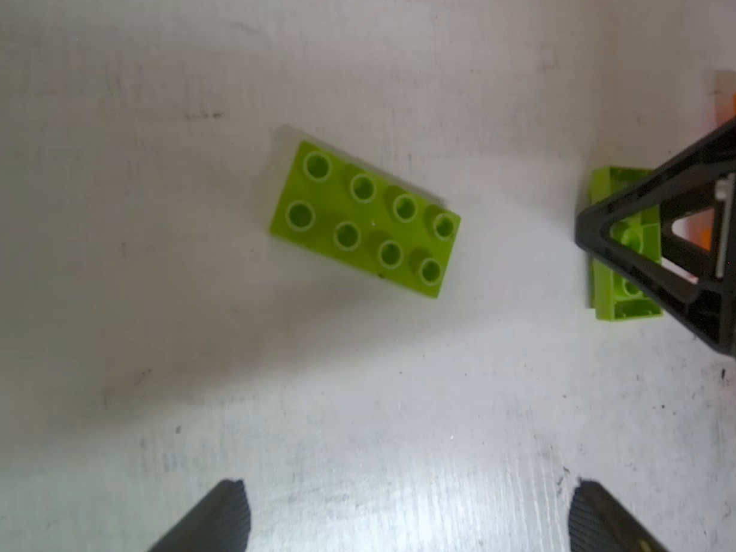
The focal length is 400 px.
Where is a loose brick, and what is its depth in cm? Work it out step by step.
Position in the image: (366, 217)
Edges: (284, 183), (452, 249)
Size in pixels = √((452 − 284)² + (249 − 183)²) = 180 px
True size ≈ 6.3 cm
Depth = focal length × true size / size in pixels = 400 × 6.3 / 180 = 14.0 cm
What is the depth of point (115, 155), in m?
0.121
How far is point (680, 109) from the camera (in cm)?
20.9
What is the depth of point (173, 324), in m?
0.126
